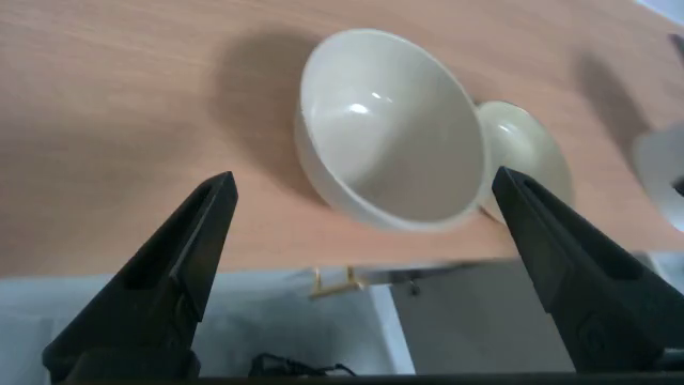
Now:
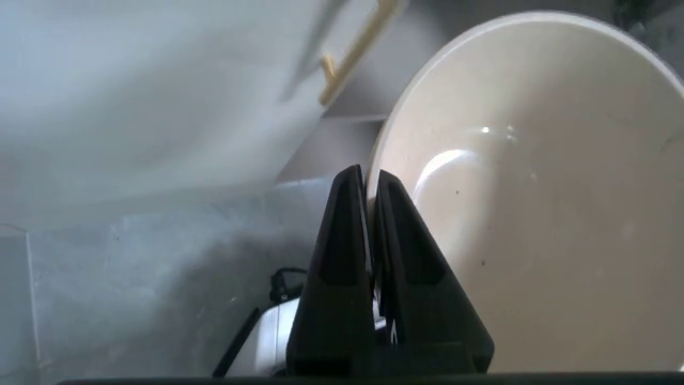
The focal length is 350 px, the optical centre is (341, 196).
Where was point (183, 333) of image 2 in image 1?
out of view
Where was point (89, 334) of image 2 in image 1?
out of view
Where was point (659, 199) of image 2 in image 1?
out of view
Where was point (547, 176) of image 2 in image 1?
out of view
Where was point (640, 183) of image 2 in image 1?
out of view
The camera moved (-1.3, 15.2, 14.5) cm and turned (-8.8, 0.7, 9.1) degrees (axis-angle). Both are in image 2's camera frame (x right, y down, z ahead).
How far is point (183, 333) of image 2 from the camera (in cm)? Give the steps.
Match in image 1: out of view, so can't triangulate
Depth ~ 69.8 cm
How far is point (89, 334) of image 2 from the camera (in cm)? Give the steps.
Match in image 1: out of view, so can't triangulate
Depth ~ 62.9 cm
